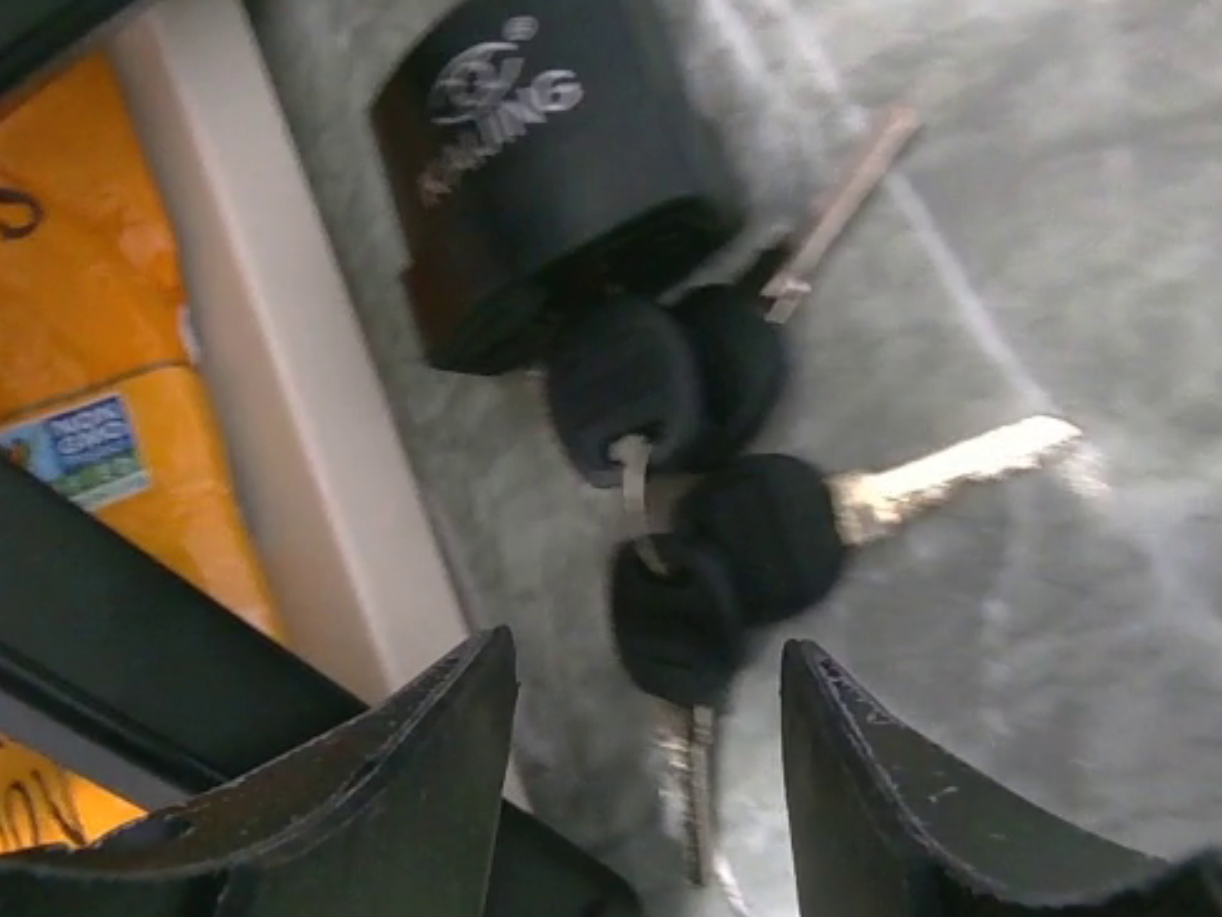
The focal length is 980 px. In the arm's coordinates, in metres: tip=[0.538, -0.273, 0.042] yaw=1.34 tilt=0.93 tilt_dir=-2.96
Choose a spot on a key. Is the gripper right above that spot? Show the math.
Key: at (782, 522)
Where the gripper would land: (686, 645)
Offset right in the image ≈ 0.016 m
Offset up in the image ≈ 0.020 m
Image right, in the arm's axes = (cos(yaw), sin(yaw)) = (cos(1.34), sin(1.34)) = (0.229, 0.973)
Image up, in the arm's axes = (-sin(yaw), cos(yaw)) = (-0.973, 0.229)
Move = offset right * image right + offset up * image up = 0.016 * (0.229, 0.973) + 0.020 * (-0.973, 0.229) = (-0.016, 0.020) m
Goal = tip + move = (0.538, -0.273) + (-0.016, 0.020) = (0.522, -0.253) m
Distance to move = sqrt((-0.016)^2 + 0.020^2) = 0.026 m
Lined up (within 0.02 m)? 0.026 >= 0.02, so no
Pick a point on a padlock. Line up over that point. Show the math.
Padlock: at (559, 176)
Where the gripper would land: (686, 645)
Offset right in the image ≈ -0.008 m
Offset up in the image ≈ 0.070 m
Image right, in the arm's axes = (cos(yaw), sin(yaw)) = (cos(1.34), sin(1.34)) = (0.229, 0.973)
Image up, in the arm's axes = (-sin(yaw), cos(yaw)) = (-0.973, 0.229)
Move = offset right * image right + offset up * image up = -0.008 * (0.229, 0.973) + 0.070 * (-0.973, 0.229) = (-0.070, 0.008) m
Goal = tip + move = (0.538, -0.273) + (-0.070, 0.008) = (0.468, -0.265) m
Distance to move = sqrt((-0.070)^2 + 0.008^2) = 0.070 m
Lined up before moving (within 0.02 m)? 0.070 >= 0.02, so no
